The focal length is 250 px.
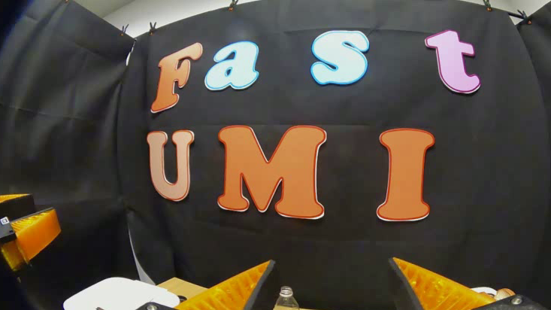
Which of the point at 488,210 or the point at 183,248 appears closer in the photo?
the point at 488,210

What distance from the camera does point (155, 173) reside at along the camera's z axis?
873mm

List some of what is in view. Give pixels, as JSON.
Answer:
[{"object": "rice cooker", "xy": [110, 305]}]

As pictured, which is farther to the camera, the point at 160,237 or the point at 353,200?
the point at 160,237

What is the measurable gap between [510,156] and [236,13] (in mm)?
1156

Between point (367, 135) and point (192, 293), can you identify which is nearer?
point (367, 135)

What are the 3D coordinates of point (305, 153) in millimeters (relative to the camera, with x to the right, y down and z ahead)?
(85, -4, 684)

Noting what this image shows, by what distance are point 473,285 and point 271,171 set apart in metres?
0.802

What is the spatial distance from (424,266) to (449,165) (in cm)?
36.4

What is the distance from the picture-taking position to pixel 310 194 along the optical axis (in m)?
0.675

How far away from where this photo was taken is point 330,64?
26.61 inches

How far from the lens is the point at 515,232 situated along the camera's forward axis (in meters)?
0.439

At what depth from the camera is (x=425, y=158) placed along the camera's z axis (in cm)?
58.1

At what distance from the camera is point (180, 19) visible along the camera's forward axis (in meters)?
0.909

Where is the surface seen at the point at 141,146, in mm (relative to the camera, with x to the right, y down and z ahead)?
(-566, -39, 896)

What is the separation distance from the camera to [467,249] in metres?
0.505

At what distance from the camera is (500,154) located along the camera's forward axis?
492mm

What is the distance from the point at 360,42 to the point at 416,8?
299 mm
